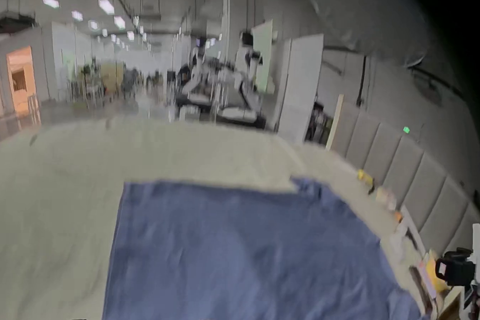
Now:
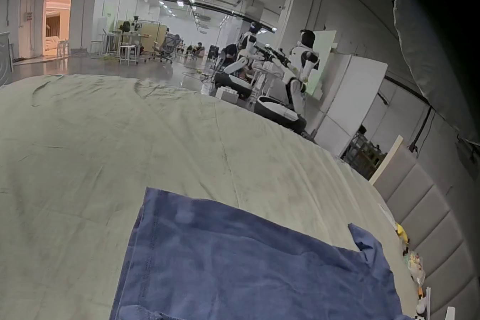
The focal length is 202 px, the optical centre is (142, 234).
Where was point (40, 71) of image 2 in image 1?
[16, 127]
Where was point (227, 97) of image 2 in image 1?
[190, 115]
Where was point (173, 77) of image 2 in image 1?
[139, 110]
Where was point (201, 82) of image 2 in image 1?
[166, 108]
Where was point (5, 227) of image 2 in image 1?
[44, 216]
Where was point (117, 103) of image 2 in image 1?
[96, 141]
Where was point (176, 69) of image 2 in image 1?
[140, 101]
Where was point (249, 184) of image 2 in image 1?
[195, 170]
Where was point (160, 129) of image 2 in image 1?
[129, 152]
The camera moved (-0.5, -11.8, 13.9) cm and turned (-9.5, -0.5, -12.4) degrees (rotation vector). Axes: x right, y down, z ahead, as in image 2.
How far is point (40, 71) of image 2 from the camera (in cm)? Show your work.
In image 1: (16, 127)
Lens distortion: too large to triangulate
Depth by eye ~ 295.7 cm
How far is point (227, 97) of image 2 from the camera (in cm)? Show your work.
In image 1: (190, 115)
Lens distortion: too large to triangulate
Depth by eye ~ 236.6 cm
